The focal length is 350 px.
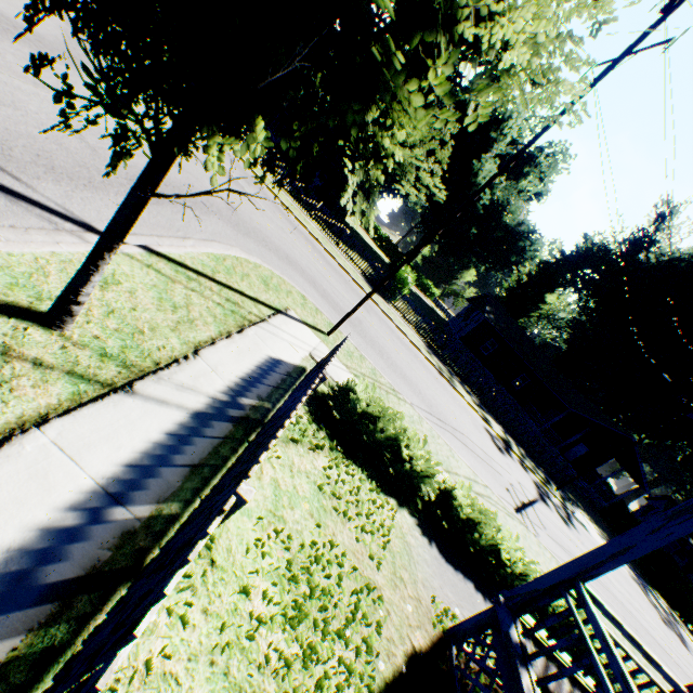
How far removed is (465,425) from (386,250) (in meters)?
51.9

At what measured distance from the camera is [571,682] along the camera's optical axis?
4.78 meters

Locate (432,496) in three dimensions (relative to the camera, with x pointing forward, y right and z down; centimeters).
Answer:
(689, 171, 298)

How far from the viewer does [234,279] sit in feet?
25.0

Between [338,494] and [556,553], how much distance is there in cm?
1162

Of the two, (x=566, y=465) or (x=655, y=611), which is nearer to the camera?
(x=655, y=611)

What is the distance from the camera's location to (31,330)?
11.2 ft

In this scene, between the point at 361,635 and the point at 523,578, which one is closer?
the point at 361,635

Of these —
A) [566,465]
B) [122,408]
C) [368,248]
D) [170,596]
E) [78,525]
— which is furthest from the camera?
[368,248]

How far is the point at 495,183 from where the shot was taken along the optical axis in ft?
106

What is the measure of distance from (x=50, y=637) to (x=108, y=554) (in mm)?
547

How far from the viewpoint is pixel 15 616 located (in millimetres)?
2111

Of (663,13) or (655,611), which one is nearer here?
(663,13)

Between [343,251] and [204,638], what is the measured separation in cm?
2146

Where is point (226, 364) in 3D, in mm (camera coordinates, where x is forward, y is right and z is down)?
(5379, -1857, 277)

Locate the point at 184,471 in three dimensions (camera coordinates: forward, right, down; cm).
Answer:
(361, -169, 130)

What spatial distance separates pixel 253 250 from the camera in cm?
1015

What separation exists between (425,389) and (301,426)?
9457mm

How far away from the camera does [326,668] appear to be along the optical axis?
3377 millimetres

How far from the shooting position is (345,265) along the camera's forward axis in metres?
20.1

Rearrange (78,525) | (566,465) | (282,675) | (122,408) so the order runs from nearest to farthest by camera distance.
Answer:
(78,525) → (282,675) → (122,408) → (566,465)

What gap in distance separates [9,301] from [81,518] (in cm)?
231

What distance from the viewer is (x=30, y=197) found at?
4.80 m
